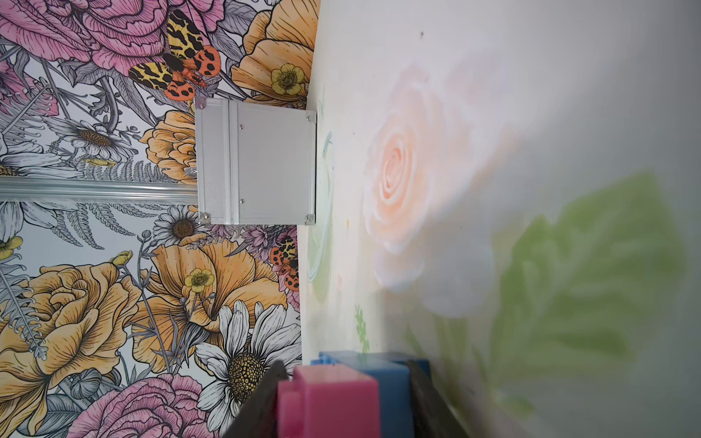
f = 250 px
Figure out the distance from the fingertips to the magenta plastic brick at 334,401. 3.2 cm.
